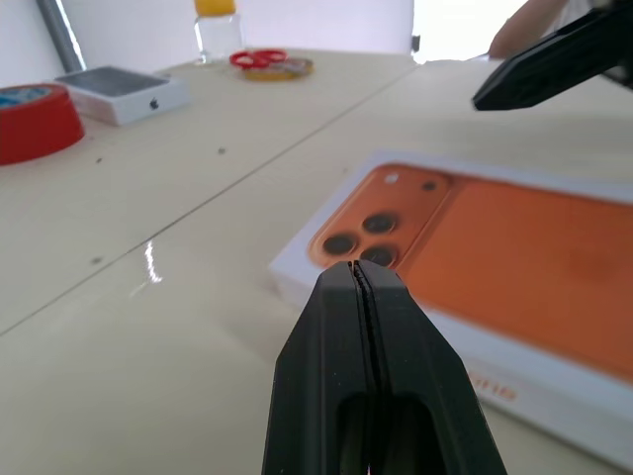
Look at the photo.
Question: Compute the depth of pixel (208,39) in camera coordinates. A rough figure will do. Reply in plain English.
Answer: In camera coordinates, pixel (208,39) has a depth of 64 centimetres.

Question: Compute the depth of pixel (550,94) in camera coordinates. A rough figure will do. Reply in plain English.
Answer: In camera coordinates, pixel (550,94) has a depth of 21 centimetres.

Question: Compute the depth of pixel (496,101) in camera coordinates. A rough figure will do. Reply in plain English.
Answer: In camera coordinates, pixel (496,101) has a depth of 22 centimetres.

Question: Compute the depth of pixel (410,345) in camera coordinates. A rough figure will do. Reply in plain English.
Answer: In camera coordinates, pixel (410,345) has a depth of 6 centimetres.

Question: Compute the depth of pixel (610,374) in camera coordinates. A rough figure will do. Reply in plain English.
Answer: In camera coordinates, pixel (610,374) has a depth of 12 centimetres.

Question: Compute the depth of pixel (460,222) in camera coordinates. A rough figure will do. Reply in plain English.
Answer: In camera coordinates, pixel (460,222) has a depth of 18 centimetres.

